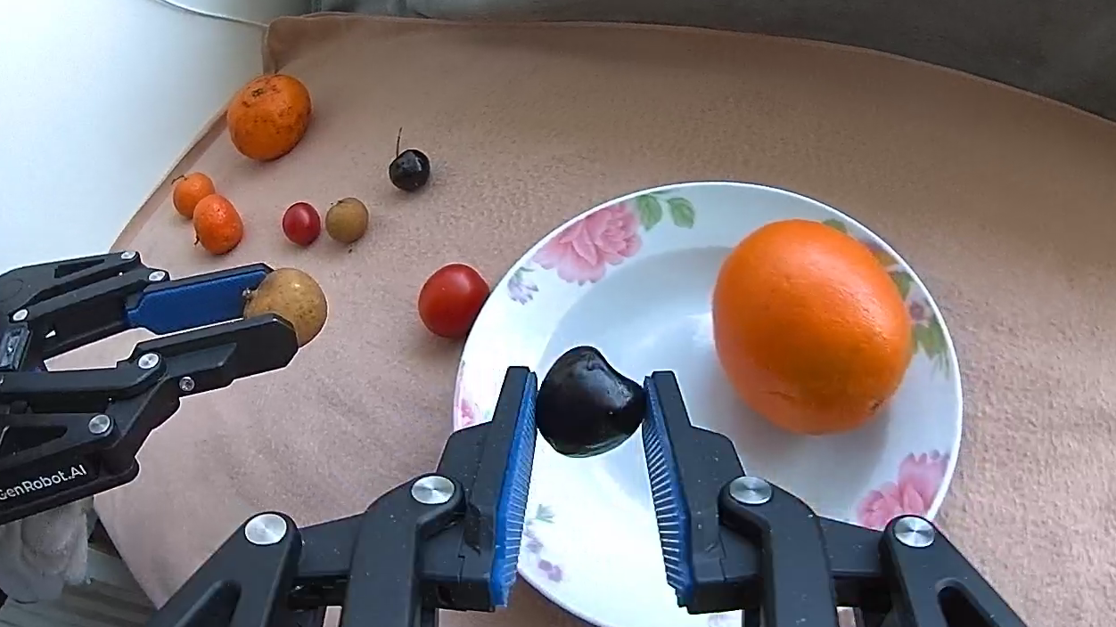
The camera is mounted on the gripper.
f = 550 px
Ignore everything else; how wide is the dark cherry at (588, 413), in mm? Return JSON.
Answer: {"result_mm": 22}
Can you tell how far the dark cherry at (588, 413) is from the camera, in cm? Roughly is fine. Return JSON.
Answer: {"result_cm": 11}
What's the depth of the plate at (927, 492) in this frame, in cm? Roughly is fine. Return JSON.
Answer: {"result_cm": 13}
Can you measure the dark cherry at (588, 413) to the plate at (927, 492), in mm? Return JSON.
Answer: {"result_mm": 117}
